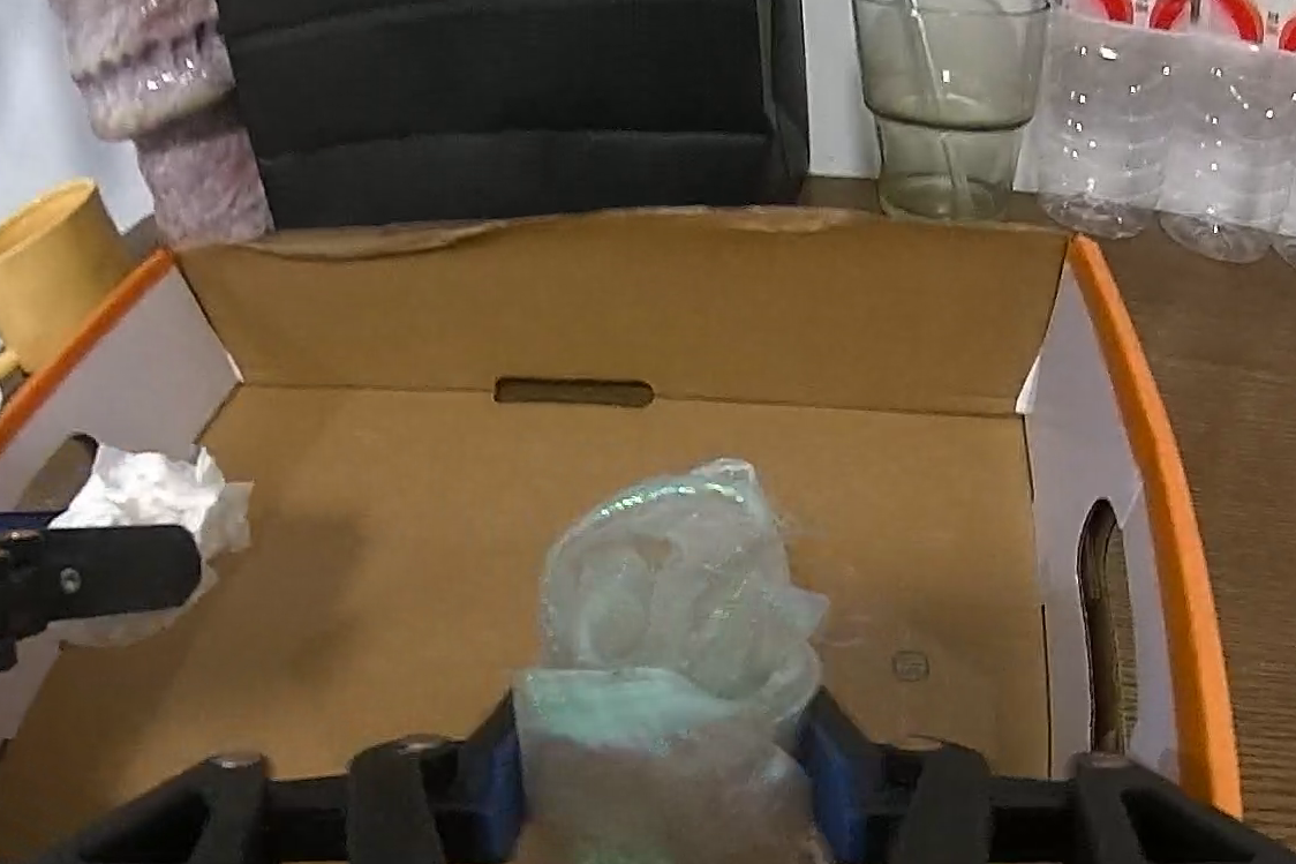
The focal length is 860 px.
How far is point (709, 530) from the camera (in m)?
0.12
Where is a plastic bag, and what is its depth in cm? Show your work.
Location: (664, 704)
Edges: (517, 685), (803, 708)
Apparent size = sqrt((803 - 517)^2 + (708 - 685)^2) = 287 px
Actual size: about 4.0 cm
Depth = focal length * actual size / apparent size = 860 * 4.0 / 287 = 12.0 cm
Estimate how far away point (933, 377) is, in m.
0.27
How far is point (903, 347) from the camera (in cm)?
26.1
